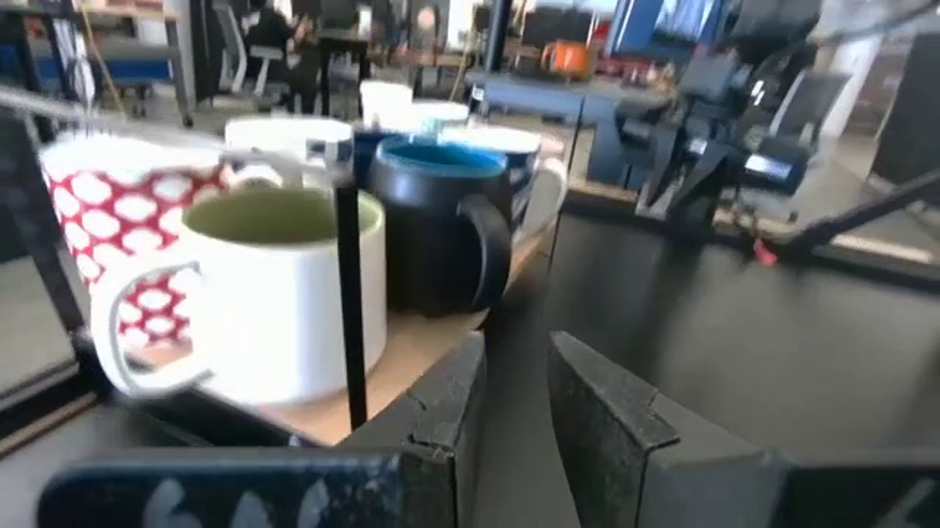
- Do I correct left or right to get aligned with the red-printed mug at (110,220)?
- The answer is left.
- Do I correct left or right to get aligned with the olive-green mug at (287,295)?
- The answer is left.
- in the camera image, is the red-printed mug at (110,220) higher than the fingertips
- Yes.
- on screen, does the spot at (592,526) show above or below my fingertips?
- In the shot, the spot at (592,526) is below the fingertips.
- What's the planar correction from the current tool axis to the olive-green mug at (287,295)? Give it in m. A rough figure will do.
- Go 0.09 m left and 0.03 m down.
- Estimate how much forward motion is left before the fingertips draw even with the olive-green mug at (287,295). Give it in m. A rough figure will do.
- About 0.10 m.
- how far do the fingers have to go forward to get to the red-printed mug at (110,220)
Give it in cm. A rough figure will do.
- Around 13 cm to go.
